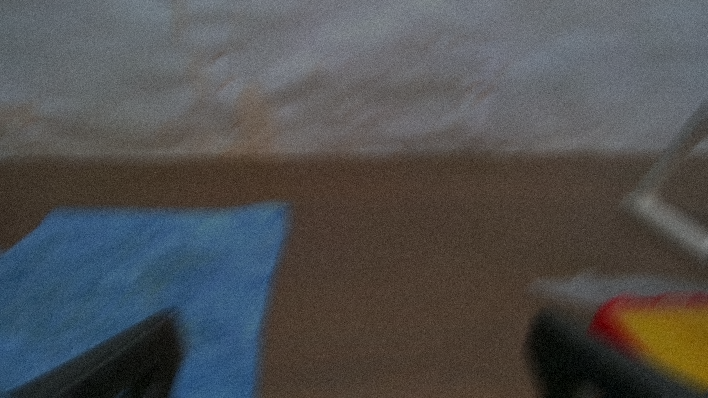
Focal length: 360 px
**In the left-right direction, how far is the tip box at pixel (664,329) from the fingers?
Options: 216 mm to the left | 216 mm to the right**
216 mm to the right

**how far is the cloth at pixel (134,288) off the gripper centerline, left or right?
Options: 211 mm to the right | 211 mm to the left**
211 mm to the left

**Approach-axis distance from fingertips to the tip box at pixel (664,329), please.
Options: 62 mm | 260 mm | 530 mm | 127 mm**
127 mm

